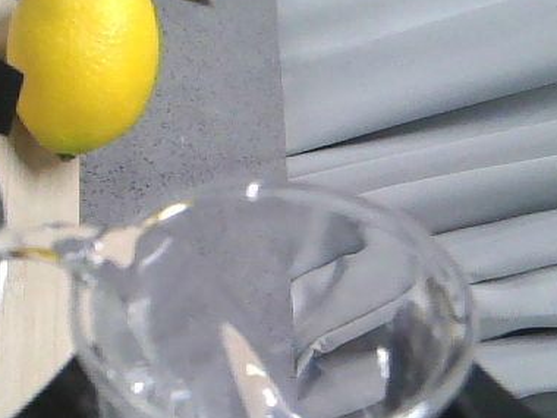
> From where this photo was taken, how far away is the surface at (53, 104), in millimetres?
285
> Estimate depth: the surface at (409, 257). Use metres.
0.193
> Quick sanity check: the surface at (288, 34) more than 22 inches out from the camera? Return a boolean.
True
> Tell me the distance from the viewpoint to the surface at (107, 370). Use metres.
0.097
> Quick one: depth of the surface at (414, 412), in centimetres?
8.6
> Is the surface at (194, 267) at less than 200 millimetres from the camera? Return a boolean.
True
